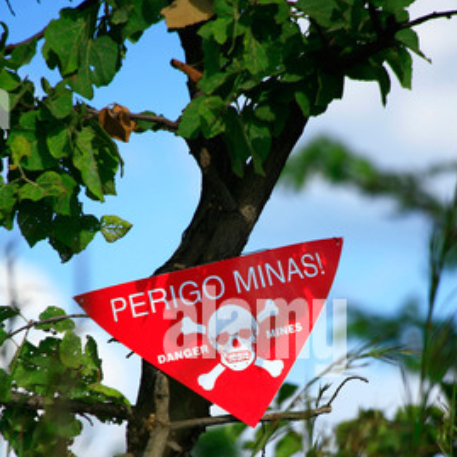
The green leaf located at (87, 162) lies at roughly 62.8 inches from the camera.
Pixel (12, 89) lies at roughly 63.5 inches from the camera.
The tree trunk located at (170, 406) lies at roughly 64.0 inches from the camera.
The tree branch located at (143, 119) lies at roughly 64.8 inches from the camera.
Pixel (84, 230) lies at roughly 65.0 inches from the camera.
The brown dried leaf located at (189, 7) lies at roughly 61.7 inches from the camera.
